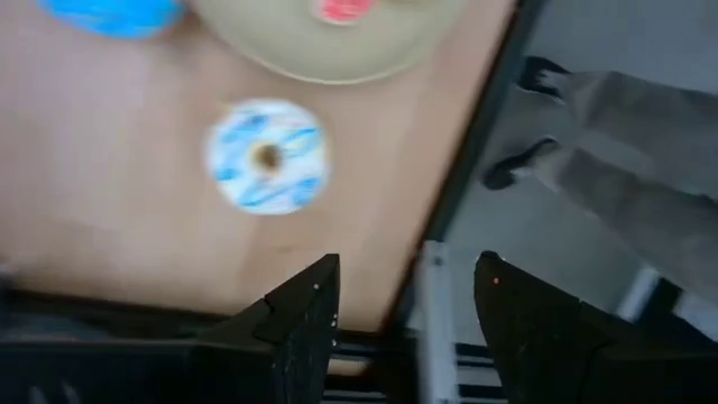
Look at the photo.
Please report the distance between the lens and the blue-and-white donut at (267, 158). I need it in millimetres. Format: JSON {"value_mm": 250}
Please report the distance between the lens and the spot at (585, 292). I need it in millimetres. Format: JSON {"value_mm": 1610}
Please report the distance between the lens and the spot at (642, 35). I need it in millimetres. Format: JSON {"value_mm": 1140}
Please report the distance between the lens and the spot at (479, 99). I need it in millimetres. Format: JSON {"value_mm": 305}
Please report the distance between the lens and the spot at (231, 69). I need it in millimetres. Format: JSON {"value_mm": 245}
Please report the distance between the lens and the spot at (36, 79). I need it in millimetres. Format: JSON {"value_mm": 218}
